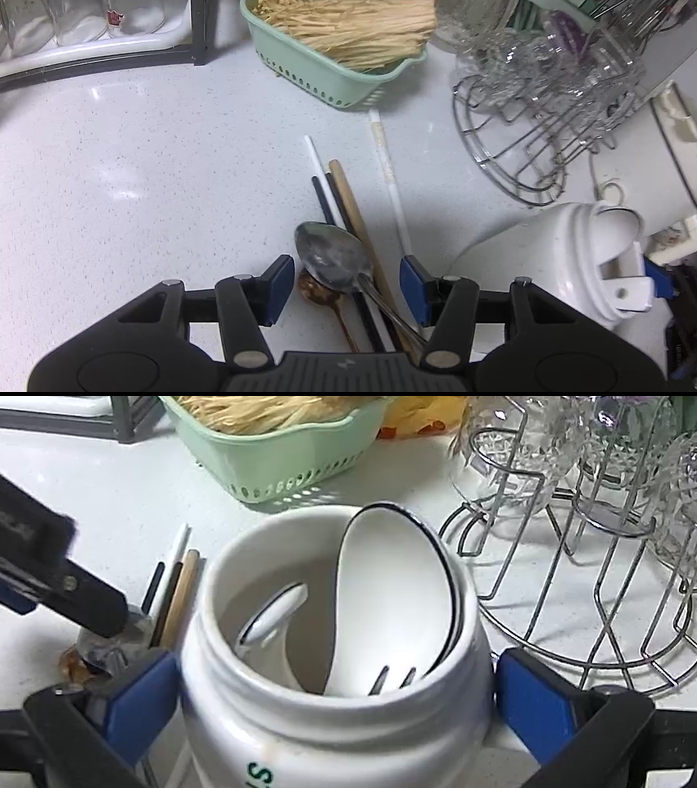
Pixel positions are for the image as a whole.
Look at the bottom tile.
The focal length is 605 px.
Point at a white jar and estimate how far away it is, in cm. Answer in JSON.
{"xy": [333, 738], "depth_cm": 10.4}
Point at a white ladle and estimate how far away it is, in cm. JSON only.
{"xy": [390, 597], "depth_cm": 13.2}
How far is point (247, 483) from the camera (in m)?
0.347
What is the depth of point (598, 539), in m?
0.347
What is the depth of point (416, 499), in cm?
38.1
